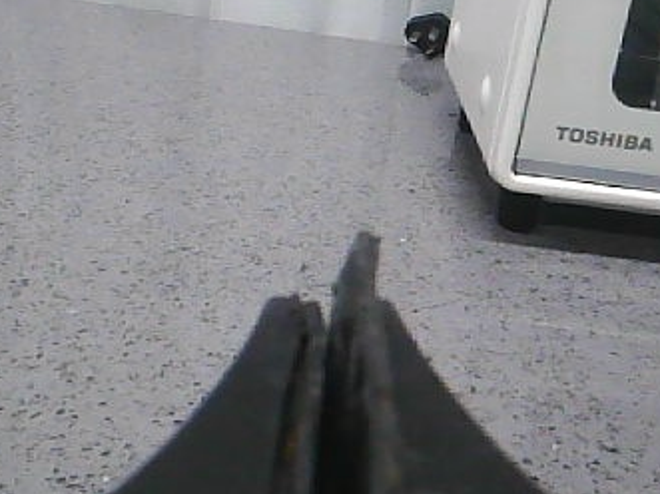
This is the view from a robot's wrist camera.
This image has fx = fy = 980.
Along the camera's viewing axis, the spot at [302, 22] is 77 cm out.
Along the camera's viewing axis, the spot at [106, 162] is 46 cm out.
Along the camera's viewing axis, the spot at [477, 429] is 9 cm out.
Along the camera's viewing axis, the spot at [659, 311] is 39 cm out.
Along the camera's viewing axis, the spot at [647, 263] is 43 cm out.
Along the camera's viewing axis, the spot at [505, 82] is 41 cm out.
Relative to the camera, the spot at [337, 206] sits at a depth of 44 cm.
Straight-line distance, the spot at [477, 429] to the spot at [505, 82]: 33 cm.
